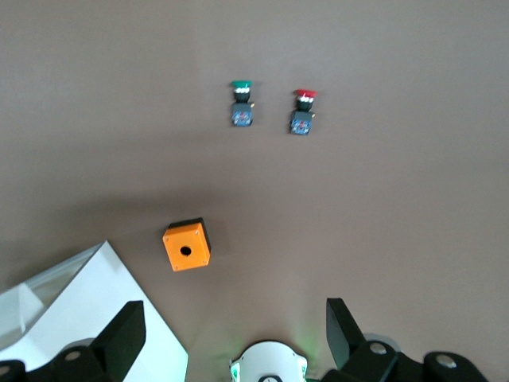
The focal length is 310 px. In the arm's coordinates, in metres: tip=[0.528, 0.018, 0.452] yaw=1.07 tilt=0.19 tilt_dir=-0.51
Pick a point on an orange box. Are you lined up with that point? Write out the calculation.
Orange box: at (186, 242)
Spot straight below the gripper: (248, 152)
Gap right in the picture ≈ -0.119 m
Gap up in the picture ≈ -0.161 m
Picture right, in the arm's axes = (cos(yaw), sin(yaw)) = (cos(1.07), sin(1.07)) = (0.480, 0.877)
Picture up, in the arm's axes = (-sin(yaw), cos(yaw)) = (-0.877, 0.480)
Move = gap right * picture right + gap up * picture up = -0.119 * (0.480, 0.877) + (-0.161) * (-0.877, 0.480) = (0.084, -0.182) m
Target = tip + move = (0.528, 0.018) + (0.084, -0.182) = (0.612, -0.164) m
Length of the move = sqrt(0.084^2 + (-0.182)^2) = 0.200 m
Lined up (within 0.02 m)? 0.200 >= 0.02, so no
